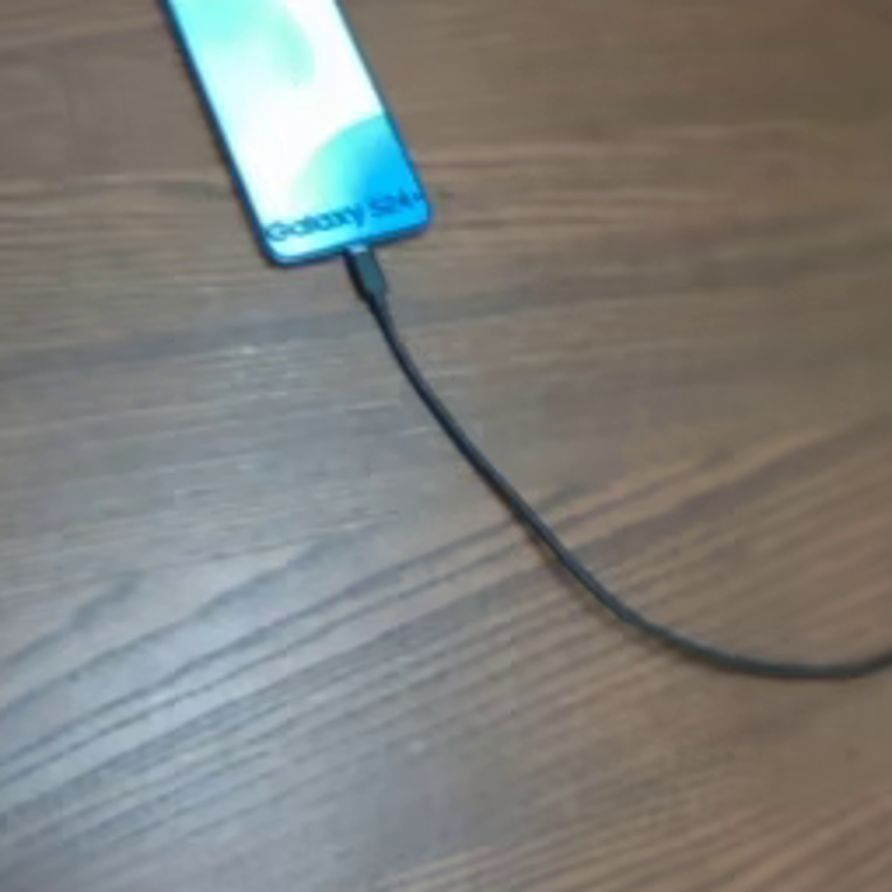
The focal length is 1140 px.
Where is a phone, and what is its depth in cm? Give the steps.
Position in the image: (306, 127)
Edge pixels: (215, 122), (361, 62)
Span in the image = √((361 − 215)² + (122 − 62)²) = 158 px
Physical span ≈ 7.2 cm
Depth = focal length × physical span ÷ span in the image = 1140 × 7.2 ÷ 158 = 51.9 cm
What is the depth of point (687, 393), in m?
0.51
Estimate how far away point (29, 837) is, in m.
0.37
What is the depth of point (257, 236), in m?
0.47
